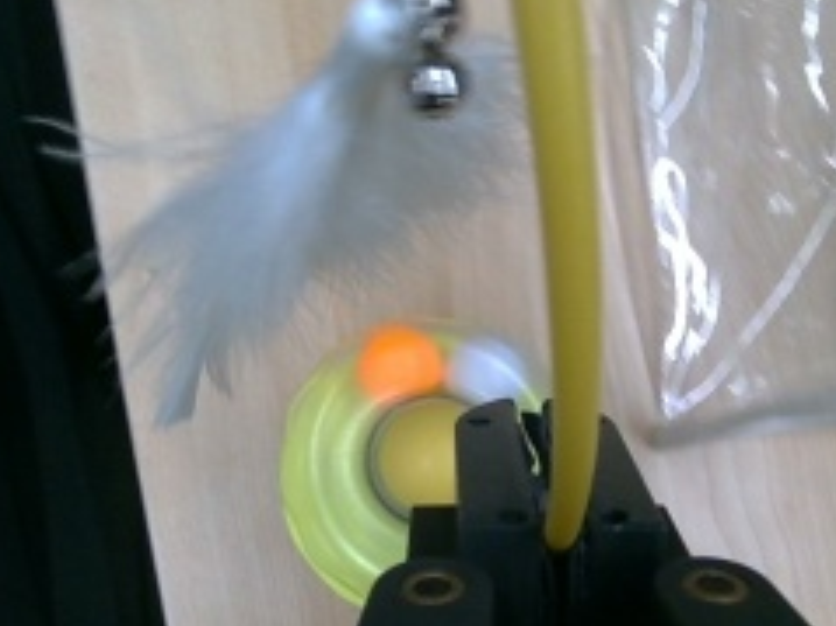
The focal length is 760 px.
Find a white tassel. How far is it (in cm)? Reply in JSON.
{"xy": [348, 173], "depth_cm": 30.2}
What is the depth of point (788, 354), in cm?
33.1
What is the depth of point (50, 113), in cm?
35.9
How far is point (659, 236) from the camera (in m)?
0.323
